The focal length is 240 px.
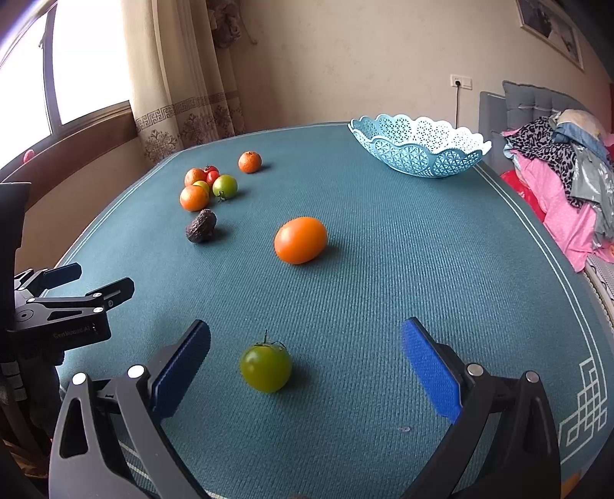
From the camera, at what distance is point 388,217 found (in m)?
0.228

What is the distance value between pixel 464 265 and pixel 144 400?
0.221 meters

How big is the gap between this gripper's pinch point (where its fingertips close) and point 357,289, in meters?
0.057

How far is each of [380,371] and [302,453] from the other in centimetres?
6.6

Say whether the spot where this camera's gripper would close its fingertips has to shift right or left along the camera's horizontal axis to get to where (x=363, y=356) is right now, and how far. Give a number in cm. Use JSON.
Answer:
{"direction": "right", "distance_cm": 3.5}

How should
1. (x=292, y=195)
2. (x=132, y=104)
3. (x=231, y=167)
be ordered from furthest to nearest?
(x=132, y=104) → (x=231, y=167) → (x=292, y=195)

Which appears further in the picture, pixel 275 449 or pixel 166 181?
pixel 166 181

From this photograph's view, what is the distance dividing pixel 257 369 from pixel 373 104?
164.7 centimetres

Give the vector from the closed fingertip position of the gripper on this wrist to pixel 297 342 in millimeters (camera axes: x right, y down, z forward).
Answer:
(-6, 21, 17)

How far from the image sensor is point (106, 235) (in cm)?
30.8

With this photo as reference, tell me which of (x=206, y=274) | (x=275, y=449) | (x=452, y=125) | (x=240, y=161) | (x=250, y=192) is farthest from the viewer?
(x=452, y=125)

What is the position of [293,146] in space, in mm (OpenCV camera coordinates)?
(-23, -220, 450)

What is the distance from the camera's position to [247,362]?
0.117 metres

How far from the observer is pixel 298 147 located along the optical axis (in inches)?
17.19

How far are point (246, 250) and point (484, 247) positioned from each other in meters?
0.230

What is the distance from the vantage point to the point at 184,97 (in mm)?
717

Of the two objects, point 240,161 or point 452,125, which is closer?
point 240,161

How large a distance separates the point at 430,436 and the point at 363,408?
4.4 cm

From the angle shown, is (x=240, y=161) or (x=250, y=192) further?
(x=240, y=161)

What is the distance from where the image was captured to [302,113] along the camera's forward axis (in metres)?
1.391

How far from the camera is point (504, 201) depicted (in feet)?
0.741

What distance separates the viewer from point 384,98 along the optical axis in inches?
49.11

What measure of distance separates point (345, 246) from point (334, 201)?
0.080 metres

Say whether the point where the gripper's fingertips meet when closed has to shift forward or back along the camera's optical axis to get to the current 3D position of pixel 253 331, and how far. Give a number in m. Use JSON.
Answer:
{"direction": "forward", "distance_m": 0.027}

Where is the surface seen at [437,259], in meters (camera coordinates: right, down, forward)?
(0.112, 0.005, 0.177)

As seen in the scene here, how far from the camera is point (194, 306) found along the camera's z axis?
0.587 ft

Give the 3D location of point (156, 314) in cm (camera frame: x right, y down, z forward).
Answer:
(-13.2, 5.4, 17.6)
